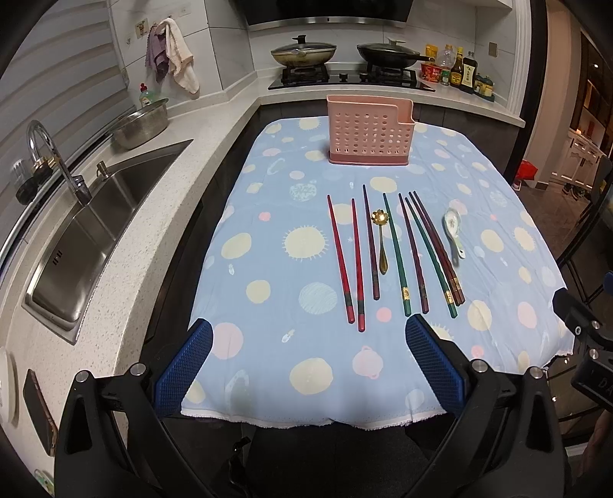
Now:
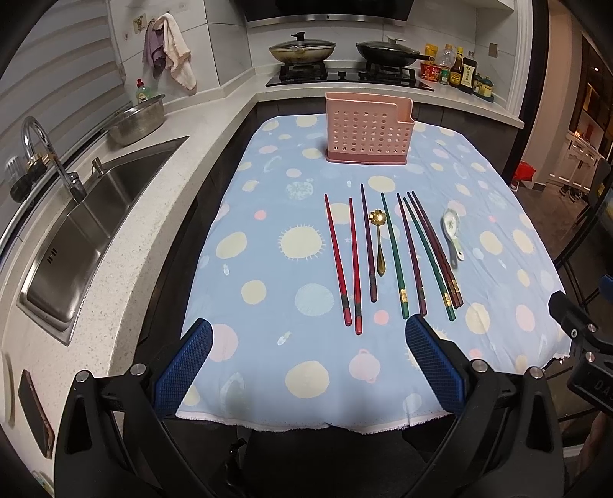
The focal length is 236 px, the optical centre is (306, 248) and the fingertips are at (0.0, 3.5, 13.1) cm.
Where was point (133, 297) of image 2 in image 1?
[140, 296]
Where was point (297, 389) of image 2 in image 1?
[301, 385]
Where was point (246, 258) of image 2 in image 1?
[251, 258]
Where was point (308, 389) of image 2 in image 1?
[312, 385]
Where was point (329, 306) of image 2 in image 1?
[332, 304]
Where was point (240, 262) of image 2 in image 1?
[245, 263]
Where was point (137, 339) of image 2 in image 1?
[143, 338]
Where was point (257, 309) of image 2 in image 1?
[261, 308]
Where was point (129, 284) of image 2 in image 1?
[136, 283]
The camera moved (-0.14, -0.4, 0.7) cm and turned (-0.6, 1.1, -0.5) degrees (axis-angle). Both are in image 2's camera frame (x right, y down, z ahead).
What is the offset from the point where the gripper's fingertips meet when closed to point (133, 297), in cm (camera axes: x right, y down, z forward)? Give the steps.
In image 1: (140, 296)
Lens distortion: too large to triangulate
Depth ≈ 24.1 cm
Right of the camera ≈ -22.4 cm
Down from the camera ≈ 6.3 cm
Offset = (right, down, depth) − fingertips = (-22.4, 6.3, 24.1) − (0.0, 3.5, 13.1) = (-22.4, 2.8, 11.0) cm
Would closing now pinch that exact spot? no
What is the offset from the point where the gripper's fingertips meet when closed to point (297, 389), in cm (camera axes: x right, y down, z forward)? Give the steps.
In image 1: (301, 385)
Lens distortion: too large to triangulate
Depth ≈ 22.4 cm
Right of the camera ≈ -1.0 cm
Down from the camera ≈ 15.3 cm
Offset = (right, down, depth) − fingertips = (-1.0, 15.3, 22.4) − (0.0, 3.5, 13.1) = (-1.0, 11.8, 9.3) cm
Would closing now pinch that exact spot? no
